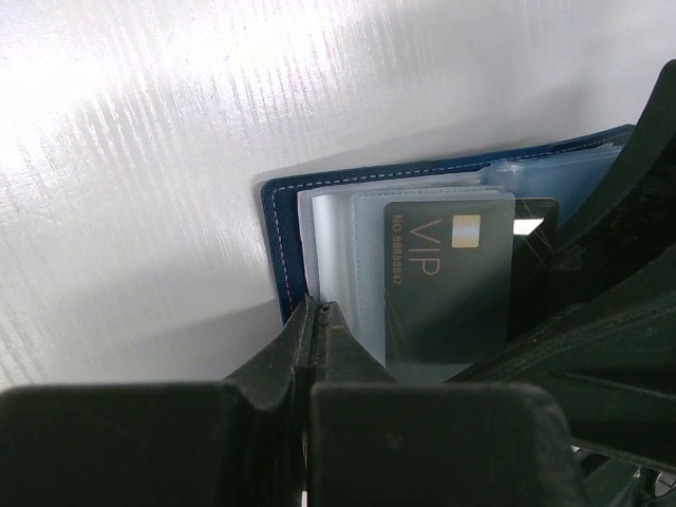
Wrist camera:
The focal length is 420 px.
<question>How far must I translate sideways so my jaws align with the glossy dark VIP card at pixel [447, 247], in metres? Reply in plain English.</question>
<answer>Roughly 0.041 m to the right for the glossy dark VIP card at pixel [447, 247].</answer>
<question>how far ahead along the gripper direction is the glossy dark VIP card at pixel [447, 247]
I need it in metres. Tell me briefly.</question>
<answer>Still 0.007 m.</answer>
